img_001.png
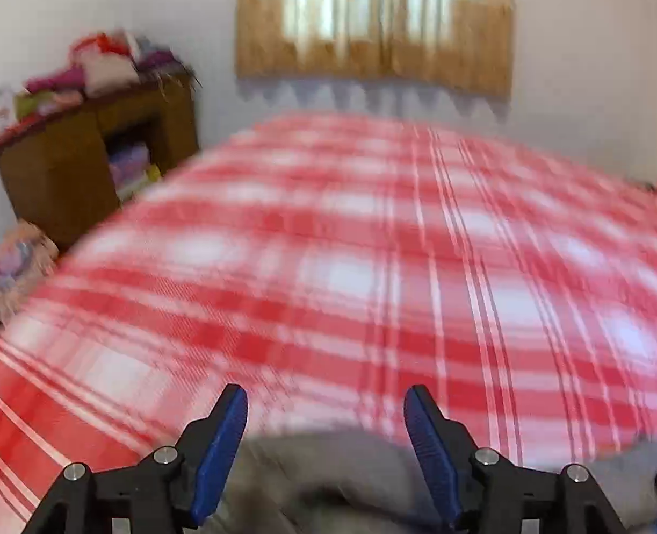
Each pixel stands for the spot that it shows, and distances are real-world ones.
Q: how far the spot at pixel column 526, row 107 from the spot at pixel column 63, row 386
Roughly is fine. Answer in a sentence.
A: The vector from the spot at pixel column 526, row 107 to the spot at pixel column 63, row 386 has a length of 2003 mm.
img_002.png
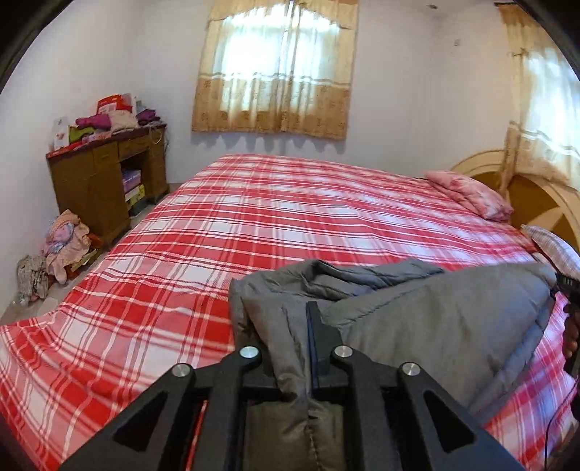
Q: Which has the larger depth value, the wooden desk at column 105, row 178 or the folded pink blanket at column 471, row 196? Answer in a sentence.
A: Looking at the wooden desk at column 105, row 178 and the folded pink blanket at column 471, row 196, the one further back is the wooden desk.
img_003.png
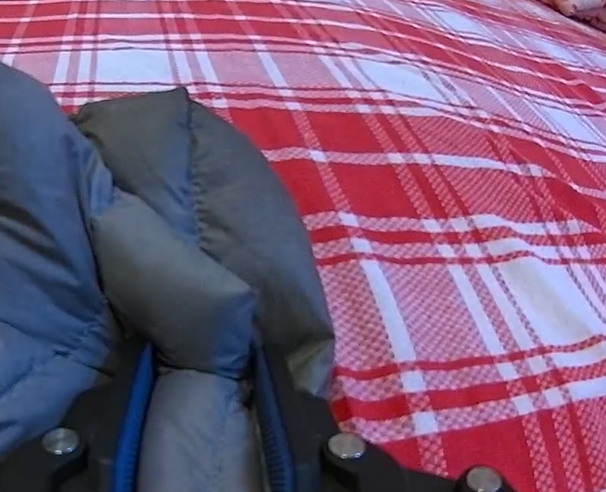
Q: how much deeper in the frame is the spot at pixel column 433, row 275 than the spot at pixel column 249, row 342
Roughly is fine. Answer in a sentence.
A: The camera's distance to the spot at pixel column 433, row 275 is greater than its distance to the spot at pixel column 249, row 342 by 52 mm.
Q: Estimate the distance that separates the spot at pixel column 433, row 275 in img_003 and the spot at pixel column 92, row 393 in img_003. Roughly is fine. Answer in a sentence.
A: distance from the spot at pixel column 433, row 275 in img_003 to the spot at pixel column 92, row 393 in img_003 is roughly 118 mm
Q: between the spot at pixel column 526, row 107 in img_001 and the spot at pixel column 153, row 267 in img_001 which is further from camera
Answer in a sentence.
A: Depth comparison of the spot at pixel column 526, row 107 in img_001 and the spot at pixel column 153, row 267 in img_001: the farther is the spot at pixel column 526, row 107 in img_001.
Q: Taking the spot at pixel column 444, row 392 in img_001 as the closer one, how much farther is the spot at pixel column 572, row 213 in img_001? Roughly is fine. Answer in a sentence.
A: Taking the spot at pixel column 444, row 392 in img_001 as the reference, the spot at pixel column 572, row 213 in img_001 is farther away by 274 mm.
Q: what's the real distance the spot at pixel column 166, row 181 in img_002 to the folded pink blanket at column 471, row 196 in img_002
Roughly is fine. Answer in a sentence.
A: The real-world distance between the spot at pixel column 166, row 181 in img_002 and the folded pink blanket at column 471, row 196 in img_002 is approximately 2571 mm.
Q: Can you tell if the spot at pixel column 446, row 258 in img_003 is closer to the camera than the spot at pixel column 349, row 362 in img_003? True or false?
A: False
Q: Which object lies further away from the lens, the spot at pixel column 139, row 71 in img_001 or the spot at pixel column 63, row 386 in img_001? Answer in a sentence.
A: Comparing how far the spot at pixel column 139, row 71 in img_001 and the spot at pixel column 63, row 386 in img_001 are from the camera, the farther is the spot at pixel column 139, row 71 in img_001.
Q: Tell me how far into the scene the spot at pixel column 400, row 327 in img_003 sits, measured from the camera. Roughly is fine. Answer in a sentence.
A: By my estimate, the spot at pixel column 400, row 327 in img_003 is 140 mm from the camera.
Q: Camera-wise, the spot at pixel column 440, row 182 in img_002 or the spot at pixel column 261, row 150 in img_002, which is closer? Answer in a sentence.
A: Of the spot at pixel column 440, row 182 in img_002 and the spot at pixel column 261, row 150 in img_002, the lower depth value goes to the spot at pixel column 440, row 182 in img_002.
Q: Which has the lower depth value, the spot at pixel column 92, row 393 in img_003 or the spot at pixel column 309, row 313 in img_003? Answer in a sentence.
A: Of the spot at pixel column 92, row 393 in img_003 and the spot at pixel column 309, row 313 in img_003, the camera is closer to the spot at pixel column 92, row 393 in img_003.
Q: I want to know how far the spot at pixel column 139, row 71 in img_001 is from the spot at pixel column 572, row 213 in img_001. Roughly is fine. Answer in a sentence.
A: As the crow flies, the spot at pixel column 139, row 71 in img_001 to the spot at pixel column 572, row 213 in img_001 is 2147 mm.
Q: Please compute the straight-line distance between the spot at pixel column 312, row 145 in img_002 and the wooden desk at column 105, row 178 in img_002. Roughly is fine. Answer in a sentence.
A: The wooden desk at column 105, row 178 in img_002 lies at a distance from the spot at pixel column 312, row 145 in img_002 of about 1763 mm.
